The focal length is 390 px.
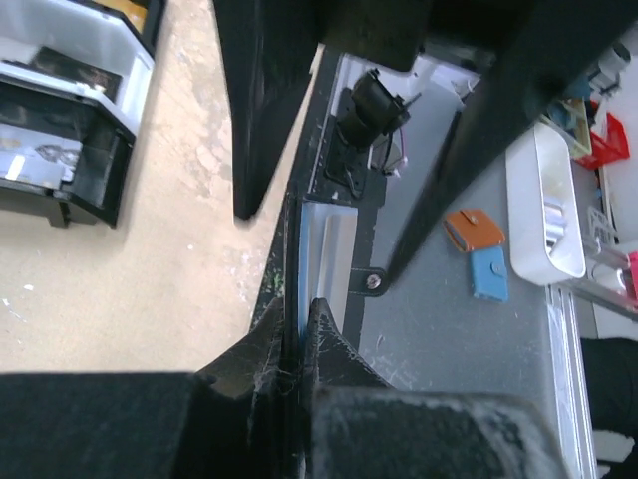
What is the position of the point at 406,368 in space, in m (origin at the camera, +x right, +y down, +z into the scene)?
(0.116, 0.177, 0.544)

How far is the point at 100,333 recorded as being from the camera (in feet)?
1.306

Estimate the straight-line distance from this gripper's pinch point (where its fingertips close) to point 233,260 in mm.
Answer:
360

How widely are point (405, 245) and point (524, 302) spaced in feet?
2.228

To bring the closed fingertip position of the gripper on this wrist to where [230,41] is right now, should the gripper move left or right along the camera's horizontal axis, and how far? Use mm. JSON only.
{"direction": "left", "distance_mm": 17}

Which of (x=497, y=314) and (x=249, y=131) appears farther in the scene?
(x=497, y=314)

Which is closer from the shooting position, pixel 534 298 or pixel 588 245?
pixel 534 298

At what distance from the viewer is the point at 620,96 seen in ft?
9.393

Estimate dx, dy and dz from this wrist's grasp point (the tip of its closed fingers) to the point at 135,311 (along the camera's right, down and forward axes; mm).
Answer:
(-198, 50, 272)

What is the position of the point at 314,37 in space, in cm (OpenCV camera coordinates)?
(-0.3, -7.4, 13.9)

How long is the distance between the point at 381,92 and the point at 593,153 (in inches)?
114.40

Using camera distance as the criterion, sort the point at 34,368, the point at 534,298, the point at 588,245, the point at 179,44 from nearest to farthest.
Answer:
the point at 34,368 → the point at 179,44 → the point at 534,298 → the point at 588,245

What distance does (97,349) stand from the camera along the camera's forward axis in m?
0.392

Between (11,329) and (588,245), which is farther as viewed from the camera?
(588,245)

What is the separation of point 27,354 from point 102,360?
6.4 cm

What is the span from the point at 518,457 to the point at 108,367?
1.459ft

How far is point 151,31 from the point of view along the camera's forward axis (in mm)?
513

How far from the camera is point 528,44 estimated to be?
0.269 feet

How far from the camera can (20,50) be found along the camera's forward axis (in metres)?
0.458

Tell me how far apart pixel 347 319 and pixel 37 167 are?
0.406 meters

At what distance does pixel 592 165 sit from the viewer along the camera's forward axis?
110.65 inches

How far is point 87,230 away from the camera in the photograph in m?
0.427

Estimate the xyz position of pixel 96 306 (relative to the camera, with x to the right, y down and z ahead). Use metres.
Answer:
(-0.240, 0.067, 0.405)

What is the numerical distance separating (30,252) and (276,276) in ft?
0.888

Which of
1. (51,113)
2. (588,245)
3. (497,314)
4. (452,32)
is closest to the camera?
(452,32)

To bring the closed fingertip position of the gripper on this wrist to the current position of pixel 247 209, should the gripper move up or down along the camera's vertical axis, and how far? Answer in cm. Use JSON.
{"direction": "up", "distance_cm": 3.7}

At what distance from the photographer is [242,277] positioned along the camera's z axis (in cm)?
49.0
